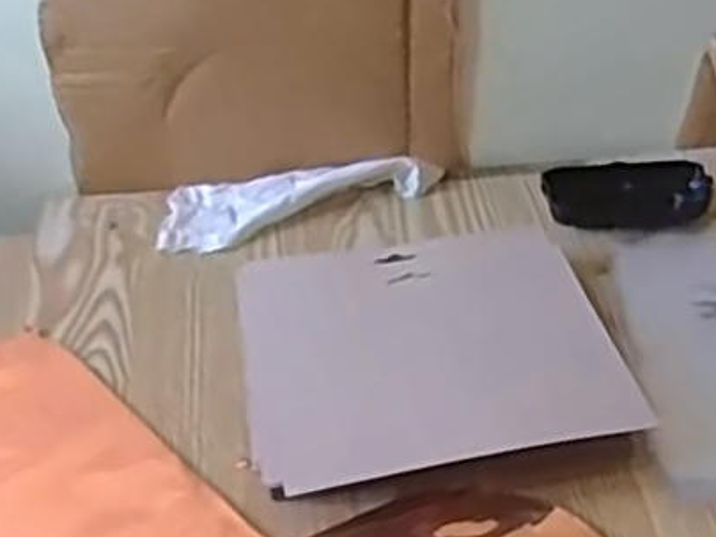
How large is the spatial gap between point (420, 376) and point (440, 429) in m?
0.04

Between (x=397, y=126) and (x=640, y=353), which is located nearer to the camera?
(x=640, y=353)

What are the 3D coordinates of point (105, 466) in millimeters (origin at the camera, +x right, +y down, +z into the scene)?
(-137, 108, 611)

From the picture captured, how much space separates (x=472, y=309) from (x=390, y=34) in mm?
230

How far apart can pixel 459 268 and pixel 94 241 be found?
27.1 centimetres

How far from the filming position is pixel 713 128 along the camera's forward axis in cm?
83.8

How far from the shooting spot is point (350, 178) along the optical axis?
0.81 m

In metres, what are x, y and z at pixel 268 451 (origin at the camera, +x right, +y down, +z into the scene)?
(-0.046, 0.093, 0.574)

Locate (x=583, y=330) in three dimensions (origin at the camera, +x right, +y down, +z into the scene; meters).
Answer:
(0.127, 0.035, 0.634)

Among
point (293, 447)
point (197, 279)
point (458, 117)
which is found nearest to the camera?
point (293, 447)

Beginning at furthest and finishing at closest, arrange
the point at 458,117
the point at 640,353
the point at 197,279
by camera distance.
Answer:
the point at 458,117 → the point at 197,279 → the point at 640,353

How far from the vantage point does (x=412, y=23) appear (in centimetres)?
78.0

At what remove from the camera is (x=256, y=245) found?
30.62 inches

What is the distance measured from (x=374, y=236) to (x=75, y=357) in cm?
22.1

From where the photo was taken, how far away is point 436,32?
784 mm

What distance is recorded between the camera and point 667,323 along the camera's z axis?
2.238 ft

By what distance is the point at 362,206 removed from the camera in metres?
0.81

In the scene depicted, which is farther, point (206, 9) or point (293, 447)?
point (206, 9)

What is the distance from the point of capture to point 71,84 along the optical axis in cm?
78.1

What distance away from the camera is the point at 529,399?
60.5 cm

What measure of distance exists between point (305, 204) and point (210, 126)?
0.09m

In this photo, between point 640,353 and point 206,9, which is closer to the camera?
point 640,353
